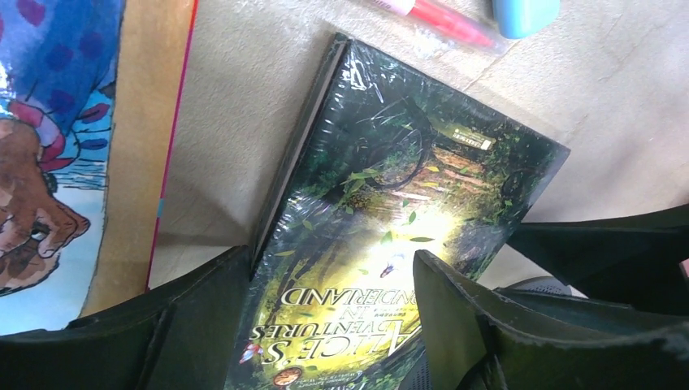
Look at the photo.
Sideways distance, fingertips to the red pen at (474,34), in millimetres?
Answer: Right: 60 millimetres
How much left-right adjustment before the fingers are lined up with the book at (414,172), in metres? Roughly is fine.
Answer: Right: 0.04 metres
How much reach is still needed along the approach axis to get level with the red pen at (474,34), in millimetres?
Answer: 66 millimetres
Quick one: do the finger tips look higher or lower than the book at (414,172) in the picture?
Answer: Lower
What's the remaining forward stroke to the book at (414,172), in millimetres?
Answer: 29 millimetres
